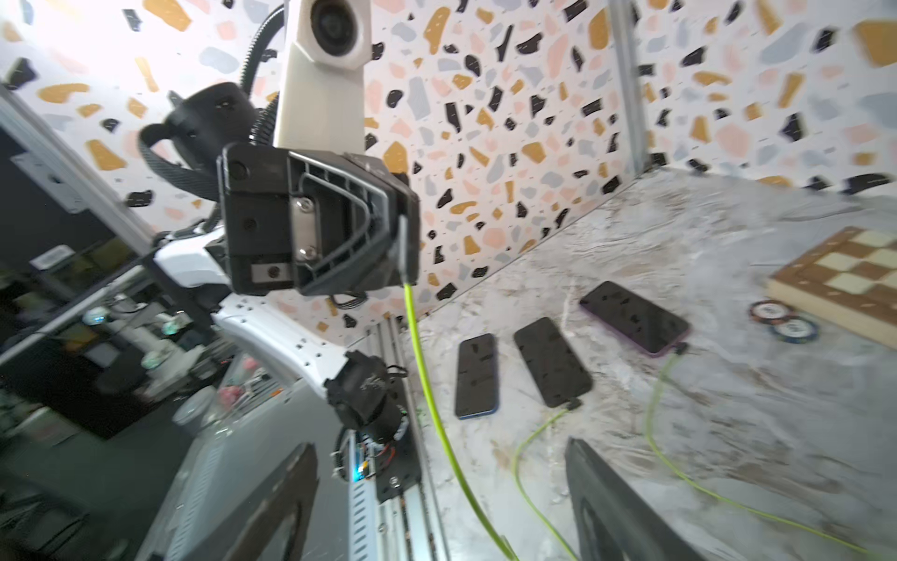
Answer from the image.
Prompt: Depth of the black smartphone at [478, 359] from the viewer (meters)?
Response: Roughly 0.542 m.

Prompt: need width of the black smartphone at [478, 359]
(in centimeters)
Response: Roughly 6.8 cm.

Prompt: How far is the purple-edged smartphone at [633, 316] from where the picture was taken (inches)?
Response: Roughly 18.3 in.

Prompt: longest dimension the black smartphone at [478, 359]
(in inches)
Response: Roughly 5.5 in.

